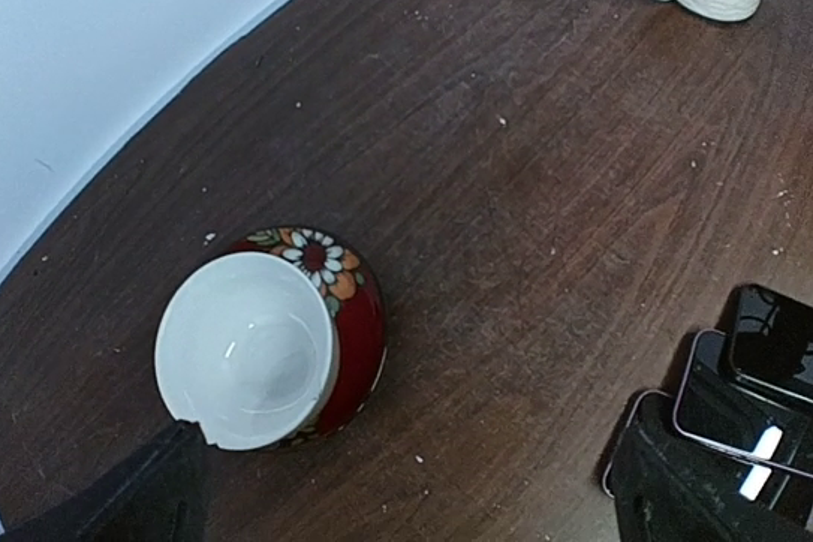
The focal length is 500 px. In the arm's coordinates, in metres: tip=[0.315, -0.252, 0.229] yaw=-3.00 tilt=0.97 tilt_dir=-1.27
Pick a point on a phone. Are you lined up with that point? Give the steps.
Phone: pixel (798, 354)
Spot straight below the gripper: (488, 460)
Offset right in the image ≈ 0.208 m
Offset up in the image ≈ 0.038 m
Image right, in the arm's axes = (cos(yaw), sin(yaw)) = (cos(-3.00), sin(-3.00)) = (-0.990, -0.141)
Image up, in the arm's axes = (-sin(yaw), cos(yaw)) = (0.141, -0.990)
Move = offset right · image right + offset up · image up = 0.208 · (-0.990, -0.141) + 0.038 · (0.141, -0.990) = (-0.201, -0.067) m
New position = tip + move = (0.315, -0.252) + (-0.201, -0.067) = (0.114, -0.319) m
Distance to move = √((-0.201)² + (-0.067)²) = 0.212 m
Lined up (within 0.02 m)? 0.212 ≥ 0.02, so no
